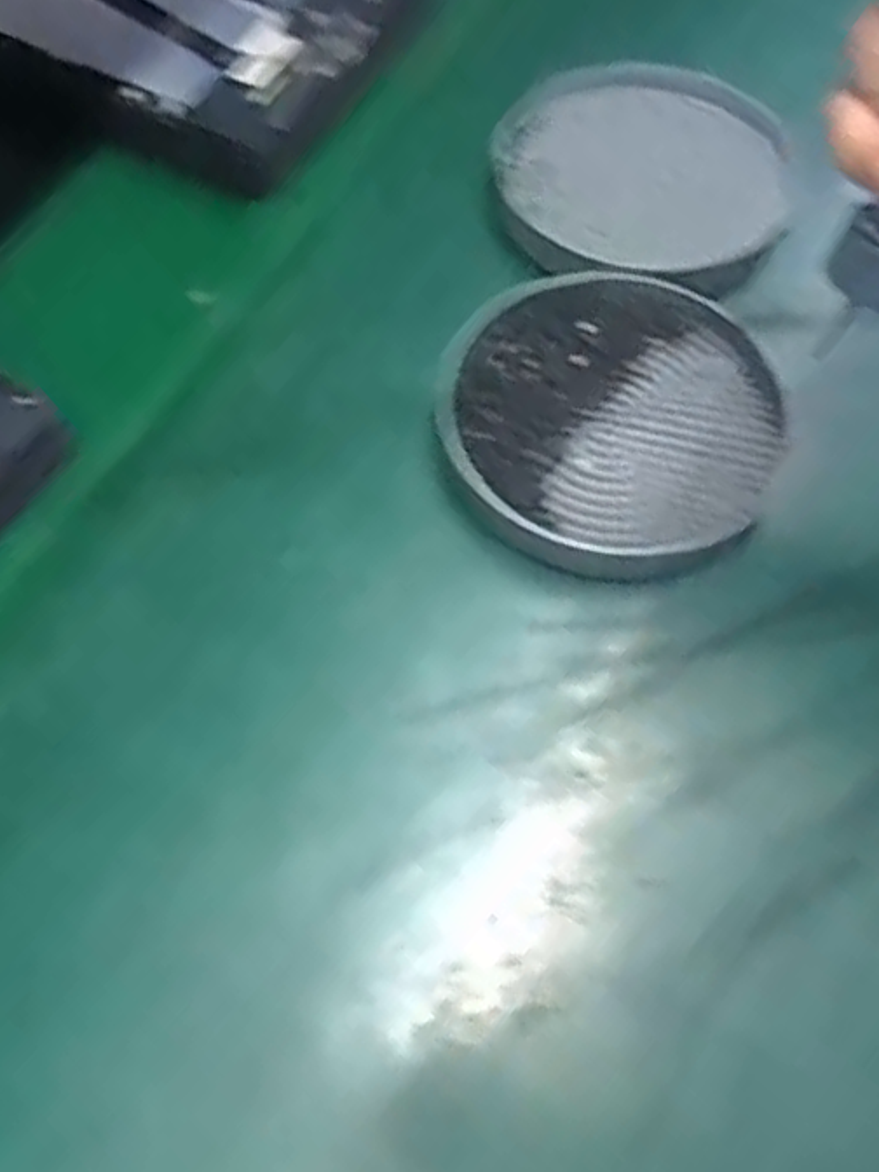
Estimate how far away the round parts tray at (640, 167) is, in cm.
44.4
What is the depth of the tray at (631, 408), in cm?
38.6
